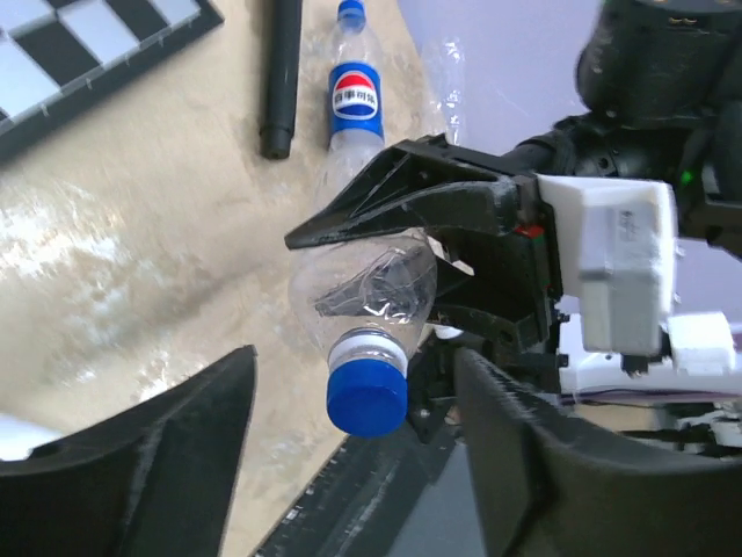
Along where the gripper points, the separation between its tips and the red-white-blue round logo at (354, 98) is 346 mm.
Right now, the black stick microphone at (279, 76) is 337 mm from the gripper tips.
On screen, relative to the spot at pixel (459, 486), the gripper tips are higher.
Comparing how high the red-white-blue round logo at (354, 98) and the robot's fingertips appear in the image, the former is higher.
